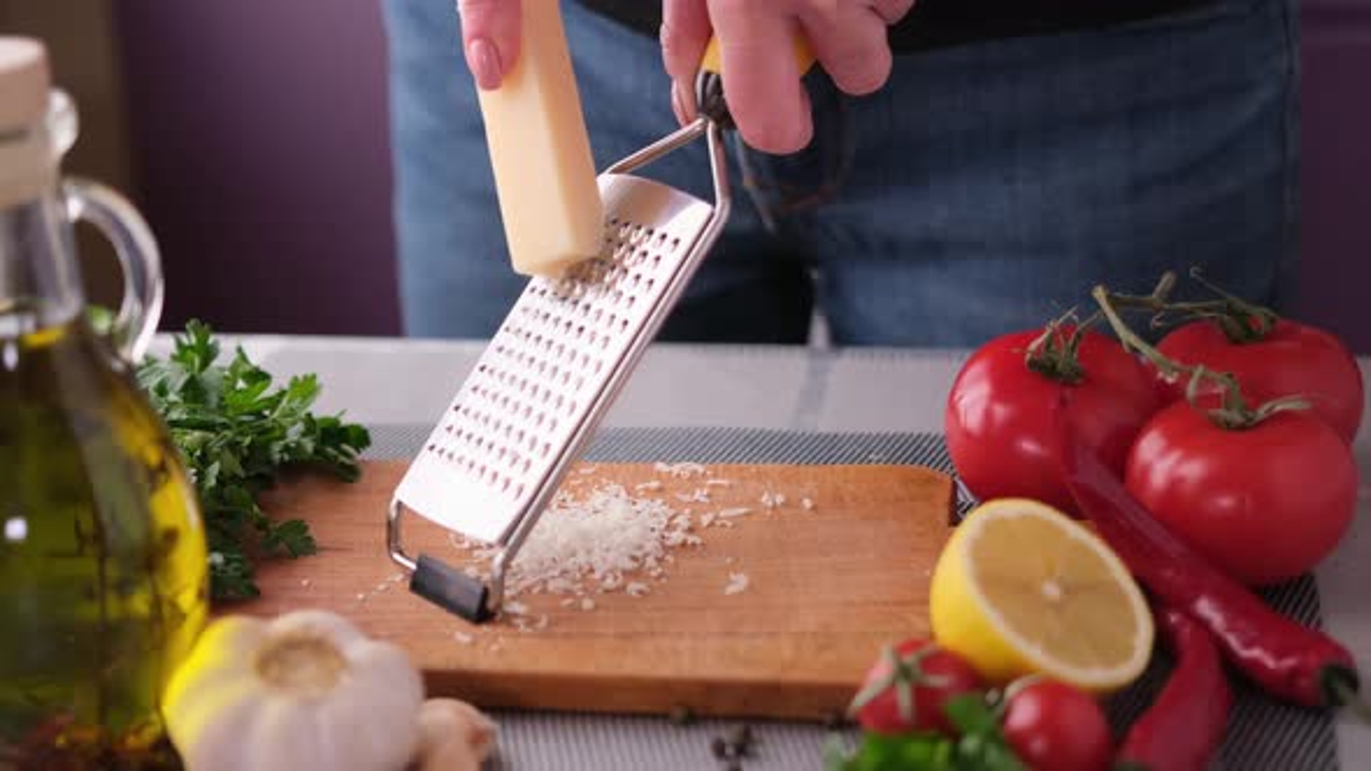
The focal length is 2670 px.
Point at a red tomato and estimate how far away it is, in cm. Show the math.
Position in the image: (1025, 416)
Edge pixels: (949, 444), (1151, 382)
Size in the image = sqrt((1151 - 949)^2 + (444 - 382)^2) = 211 px
Physical size ≈ 6.7 cm
Depth = focal length * physical size / size in the image = 2670 * 6.7 / 211 = 84.8 cm
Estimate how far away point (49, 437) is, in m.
0.704
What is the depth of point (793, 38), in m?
0.821
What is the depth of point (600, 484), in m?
0.882
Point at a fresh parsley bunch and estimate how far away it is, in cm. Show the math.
Position in the image: (245, 449)
Edge pixels: (196, 321), (280, 553)
Size in the image = sqrt((280 - 196)^2 + (553 - 321)^2) = 247 px
Physical size ≈ 8.1 cm
Depth = focal length * physical size / size in the image = 2670 * 8.1 / 247 = 87.6 cm
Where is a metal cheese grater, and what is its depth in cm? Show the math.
Position in the image: (558, 370)
Edge pixels: (414, 588), (721, 91)
Size in the image = sqrt((721 - 414)^2 + (588 - 91)^2) = 584 px
Physical size ≈ 18.1 cm
Depth = focal length * physical size / size in the image = 2670 * 18.1 / 584 = 82.8 cm
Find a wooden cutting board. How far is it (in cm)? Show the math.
Position in the image: (679, 616)
Edge pixels: (233, 609), (923, 588)
Size in the image = sqrt((923 - 233)^2 + (609 - 588)^2) = 690 px
Physical size ≈ 20.7 cm
Depth = focal length * physical size / size in the image = 2670 * 20.7 / 690 = 80.1 cm
